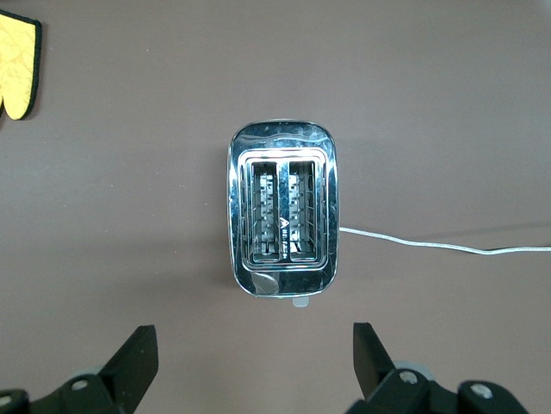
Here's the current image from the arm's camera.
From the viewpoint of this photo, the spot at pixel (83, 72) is 614 mm away.
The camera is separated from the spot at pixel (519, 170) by 647 mm.
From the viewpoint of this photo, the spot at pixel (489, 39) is 629 mm away.
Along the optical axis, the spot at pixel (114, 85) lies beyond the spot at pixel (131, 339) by 469 mm.
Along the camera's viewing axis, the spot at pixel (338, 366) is 665 mm out.
